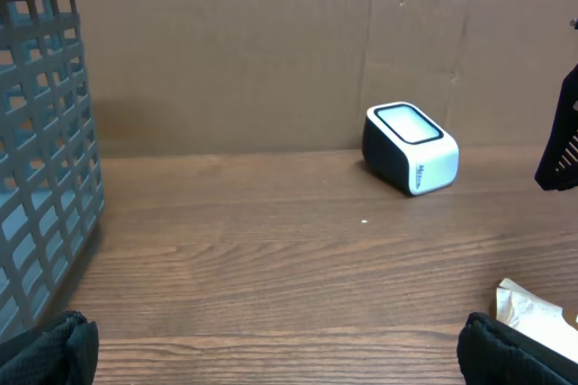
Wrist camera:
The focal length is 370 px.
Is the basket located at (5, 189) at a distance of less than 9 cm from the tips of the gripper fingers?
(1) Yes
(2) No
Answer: 2
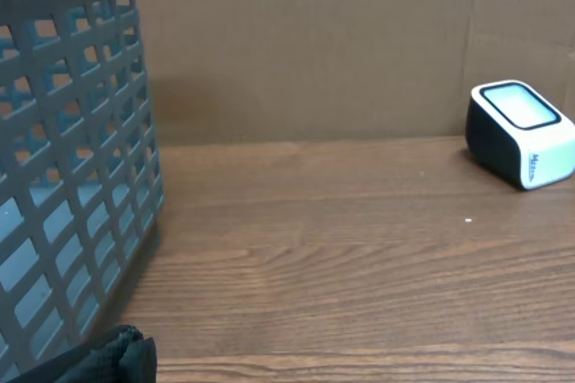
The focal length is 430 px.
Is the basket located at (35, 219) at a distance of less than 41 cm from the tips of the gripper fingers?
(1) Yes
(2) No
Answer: 1
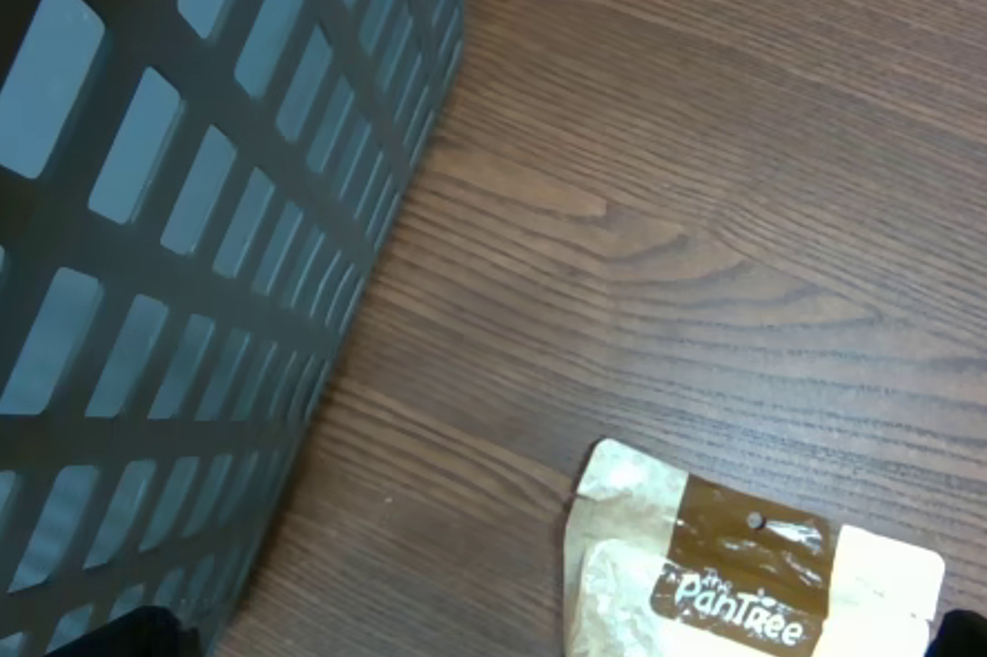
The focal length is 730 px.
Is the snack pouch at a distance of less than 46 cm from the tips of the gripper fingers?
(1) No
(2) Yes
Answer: 2
